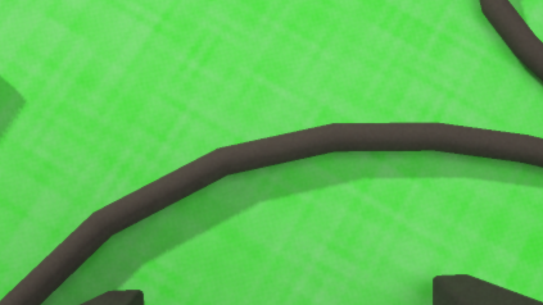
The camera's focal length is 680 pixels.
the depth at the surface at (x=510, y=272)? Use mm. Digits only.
123
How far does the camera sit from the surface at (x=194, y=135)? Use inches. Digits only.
5.0
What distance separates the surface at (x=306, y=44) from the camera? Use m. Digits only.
0.131
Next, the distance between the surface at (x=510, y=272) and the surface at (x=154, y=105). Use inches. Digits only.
2.8
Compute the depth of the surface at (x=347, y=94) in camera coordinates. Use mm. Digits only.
129
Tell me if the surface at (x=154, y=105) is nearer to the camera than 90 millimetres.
no
